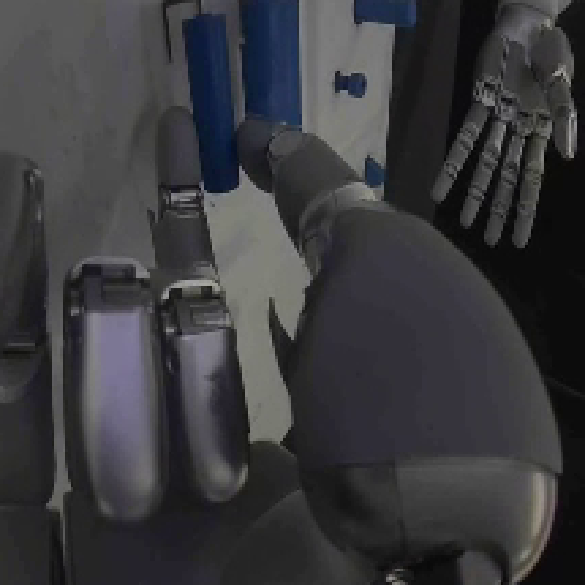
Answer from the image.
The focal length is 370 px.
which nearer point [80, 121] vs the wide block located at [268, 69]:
Point [80, 121].
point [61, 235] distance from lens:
0.120 m.
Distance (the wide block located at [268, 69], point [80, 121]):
0.082 m.
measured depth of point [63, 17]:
0.094 m.
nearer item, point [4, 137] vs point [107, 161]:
Point [4, 137].
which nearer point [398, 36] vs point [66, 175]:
Point [66, 175].
